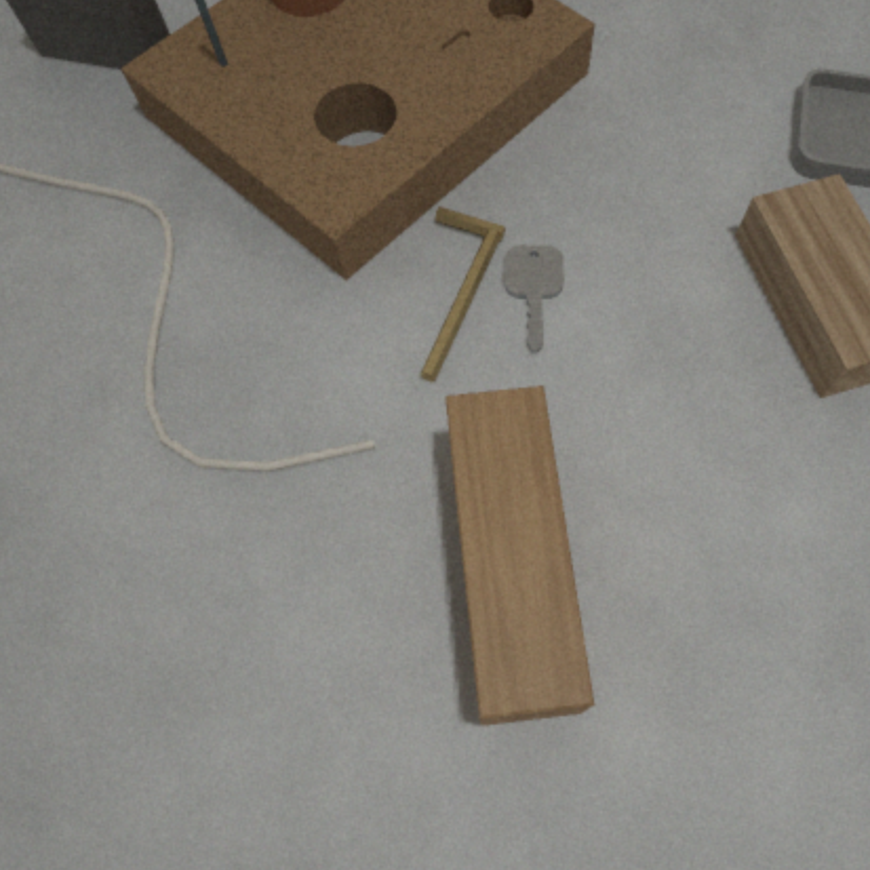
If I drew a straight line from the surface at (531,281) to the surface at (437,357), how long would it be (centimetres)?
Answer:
5.9 cm.
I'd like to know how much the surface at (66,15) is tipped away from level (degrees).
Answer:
90 degrees.
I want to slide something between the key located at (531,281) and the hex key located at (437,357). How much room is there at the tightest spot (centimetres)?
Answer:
0.5 cm.
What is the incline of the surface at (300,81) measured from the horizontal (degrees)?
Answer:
0 degrees.
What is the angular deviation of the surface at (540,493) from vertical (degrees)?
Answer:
90 degrees.
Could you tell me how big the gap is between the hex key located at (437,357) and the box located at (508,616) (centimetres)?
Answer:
2.9 cm.
